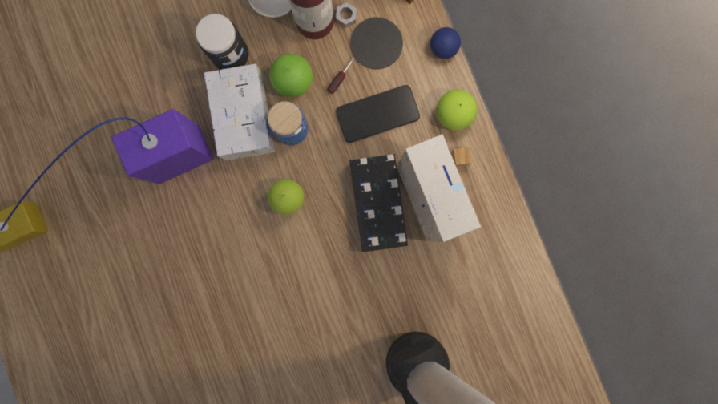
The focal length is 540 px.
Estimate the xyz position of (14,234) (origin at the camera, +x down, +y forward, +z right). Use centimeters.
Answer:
(6.0, 101.4, -64.0)

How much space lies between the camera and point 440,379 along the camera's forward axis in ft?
2.522

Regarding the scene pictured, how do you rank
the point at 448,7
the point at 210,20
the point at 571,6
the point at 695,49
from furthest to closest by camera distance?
1. the point at 448,7
2. the point at 571,6
3. the point at 210,20
4. the point at 695,49

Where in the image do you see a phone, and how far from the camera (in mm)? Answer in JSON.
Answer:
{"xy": [377, 114], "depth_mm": 1068}

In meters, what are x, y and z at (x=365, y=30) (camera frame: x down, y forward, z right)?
(-0.342, 1.083, 0.014)

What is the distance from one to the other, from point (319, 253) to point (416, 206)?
0.693 feet

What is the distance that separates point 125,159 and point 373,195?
1.444ft

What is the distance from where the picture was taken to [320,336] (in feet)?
3.442

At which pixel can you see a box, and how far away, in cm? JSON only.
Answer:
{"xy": [378, 203], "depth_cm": 102.7}

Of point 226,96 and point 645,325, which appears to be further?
point 645,325

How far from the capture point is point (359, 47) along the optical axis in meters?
1.081

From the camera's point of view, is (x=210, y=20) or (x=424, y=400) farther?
(x=210, y=20)

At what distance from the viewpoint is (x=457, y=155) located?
1.039 m

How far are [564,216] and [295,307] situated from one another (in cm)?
98.7

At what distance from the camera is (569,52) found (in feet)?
4.112

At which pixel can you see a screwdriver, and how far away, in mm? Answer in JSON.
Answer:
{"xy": [338, 79], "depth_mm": 1064}

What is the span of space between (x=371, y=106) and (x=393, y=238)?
264 millimetres

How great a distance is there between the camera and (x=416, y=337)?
1014mm

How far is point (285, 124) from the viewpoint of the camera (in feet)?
3.172

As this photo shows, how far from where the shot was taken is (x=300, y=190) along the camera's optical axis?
1.021 meters
